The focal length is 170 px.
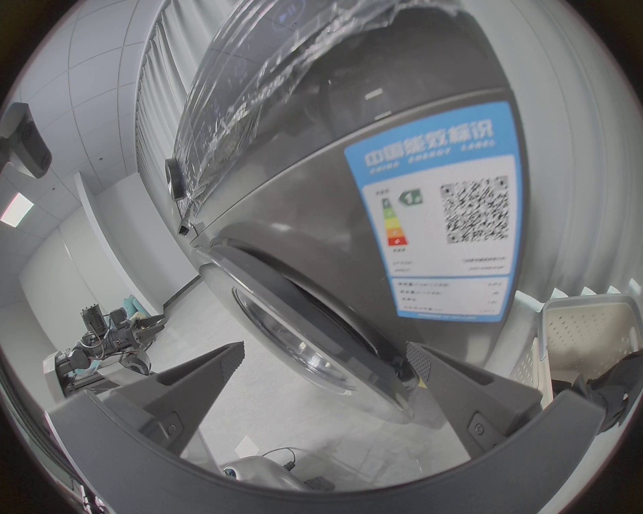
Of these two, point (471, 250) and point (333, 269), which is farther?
point (333, 269)

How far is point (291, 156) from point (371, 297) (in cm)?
9.8

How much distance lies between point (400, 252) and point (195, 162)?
179 millimetres

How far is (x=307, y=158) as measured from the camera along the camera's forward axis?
77 millimetres

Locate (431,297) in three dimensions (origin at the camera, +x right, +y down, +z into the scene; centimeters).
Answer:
(6.1, 2.3, 8.6)

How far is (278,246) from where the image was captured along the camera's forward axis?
138 mm

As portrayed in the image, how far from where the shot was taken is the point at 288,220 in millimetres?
112

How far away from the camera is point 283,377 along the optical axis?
73.5cm

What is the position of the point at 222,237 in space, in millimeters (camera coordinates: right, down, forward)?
(-125, -24, 201)

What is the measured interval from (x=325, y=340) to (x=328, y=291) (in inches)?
1.55

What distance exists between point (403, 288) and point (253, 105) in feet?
0.409

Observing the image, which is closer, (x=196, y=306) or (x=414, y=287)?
(x=414, y=287)

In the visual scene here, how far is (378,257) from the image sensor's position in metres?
0.091

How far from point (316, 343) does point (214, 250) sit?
0.130 metres

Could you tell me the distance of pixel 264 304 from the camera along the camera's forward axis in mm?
121

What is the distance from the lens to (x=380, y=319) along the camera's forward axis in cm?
12.4

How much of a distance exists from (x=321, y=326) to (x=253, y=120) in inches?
5.26

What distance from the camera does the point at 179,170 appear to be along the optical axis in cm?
16.1

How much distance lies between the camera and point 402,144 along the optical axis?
0.174 feet

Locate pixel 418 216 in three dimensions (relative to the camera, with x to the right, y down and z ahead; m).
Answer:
(0.040, -0.017, 0.066)

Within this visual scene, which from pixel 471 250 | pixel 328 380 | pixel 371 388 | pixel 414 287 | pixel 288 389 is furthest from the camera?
pixel 288 389

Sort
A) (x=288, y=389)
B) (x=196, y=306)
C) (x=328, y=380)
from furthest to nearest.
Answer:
(x=196, y=306), (x=288, y=389), (x=328, y=380)

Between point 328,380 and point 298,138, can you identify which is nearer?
point 298,138
